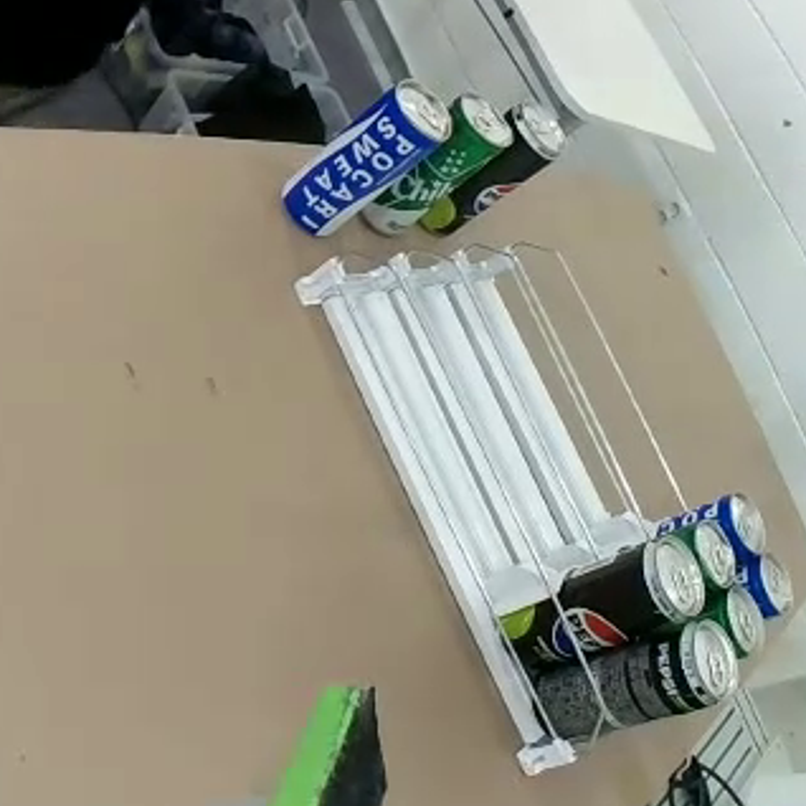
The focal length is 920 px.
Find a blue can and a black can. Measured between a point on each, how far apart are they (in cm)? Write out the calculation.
Blue can: at (401, 125), depth ≈ 60.0 cm
Black can: at (637, 594), depth ≈ 54.6 cm
Difference in the image plane ≈ 33.9 cm
Depth difference = 60.0 - 54.6 = 5.4 cm
Distance = √(difference in the image plane² + depth difference²) = √(33.9² + 5.4²) = 34.3 cm
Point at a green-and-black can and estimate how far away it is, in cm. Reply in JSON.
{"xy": [536, 130], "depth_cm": 71.2}
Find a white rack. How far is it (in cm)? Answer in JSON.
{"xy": [515, 515], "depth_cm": 69.9}
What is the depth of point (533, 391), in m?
0.788
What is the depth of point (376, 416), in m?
0.632
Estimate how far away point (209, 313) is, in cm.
56.2
